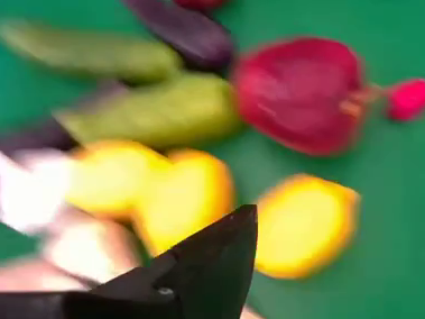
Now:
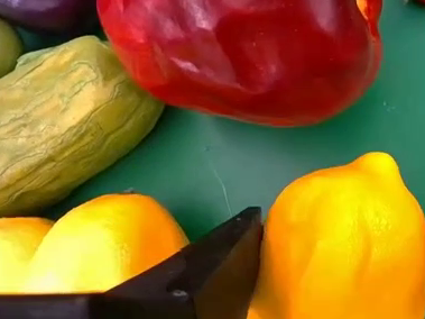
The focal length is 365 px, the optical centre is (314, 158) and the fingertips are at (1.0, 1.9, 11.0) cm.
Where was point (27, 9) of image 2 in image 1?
[191, 53]
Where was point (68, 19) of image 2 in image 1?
[212, 65]
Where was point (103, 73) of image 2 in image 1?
[220, 99]
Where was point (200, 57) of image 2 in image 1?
[273, 109]
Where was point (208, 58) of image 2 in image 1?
[276, 110]
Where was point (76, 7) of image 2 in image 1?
[218, 62]
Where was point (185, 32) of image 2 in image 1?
[273, 98]
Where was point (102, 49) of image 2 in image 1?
[224, 87]
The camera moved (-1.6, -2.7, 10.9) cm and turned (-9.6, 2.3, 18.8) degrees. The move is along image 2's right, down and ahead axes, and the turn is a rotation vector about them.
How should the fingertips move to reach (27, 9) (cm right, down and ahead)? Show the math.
In image 1: (191, 53)
Lens distortion: small
Without the rotation = (191, 53) rotated by (9.6, -2.3, -18.8) degrees = (127, 34)
Shift in x = 127 - 27 = 100 px
Pixels from centre = 127 - 314 = -187 px
Depth = (focal length * move right - pixels from centre * move ahead) / shift = (365 * (-1.6) - (-187) * 10.9) / 100 = (-584 - (-2038.3)) / 100 = 1454.3 / 100 = 14.5 cm
Right of the camera ≈ -11.6 cm
Down from the camera ≈ -6.1 cm
From the fingertips = (right, down, depth) - fingertips = (-11.6, -6.1, 14.5) - (1.0, 1.9, 11.0) = (-12.6, -8.0, 3.5) cm
Would the fingertips close on that exact spot? no
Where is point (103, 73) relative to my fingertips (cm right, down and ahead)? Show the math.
In image 1: (220, 99)
Lens distortion: small
Without the rotation = (220, 99) rotated by (9.6, -2.3, -18.8) degrees = (176, 72)
Shift in x = 176 - 103 = 73 px
Pixels from centre = 176 - 314 = -138 px
Depth = (focal length * move right - pixels from centre * move ahead) / shift = (365 * (-1.6) - (-138) * 10.9) / 73 = (-584 - (-1504.2)) / 73 = 920.2 / 73 = 12.6 cm
Right of the camera = (x - centre x) * depth / focal length = (103 - 314) * 12.6 / 365 = -7.3 cm
Down from the camera = (y - centre y) * depth / focal length = (73 - 158) * 12.6 / 365 = -2.9 cm
From the fingertips = (right, down, depth) - fingertips = (-7.3, -2.9, 12.6) - (1.0, 1.9, 11.0) = (-8.3, -4.8, 1.6) cm
Would the fingertips close on that exact spot? no
